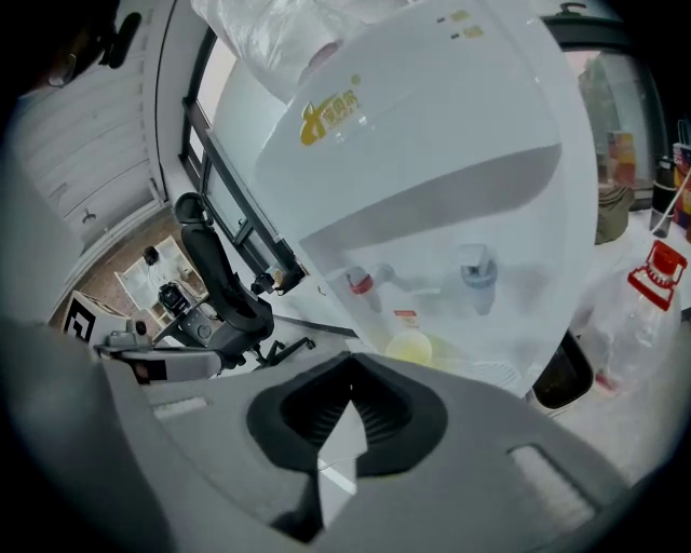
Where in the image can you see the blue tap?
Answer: (475, 269)
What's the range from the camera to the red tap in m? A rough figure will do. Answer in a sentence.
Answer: I'd estimate 0.17 m.
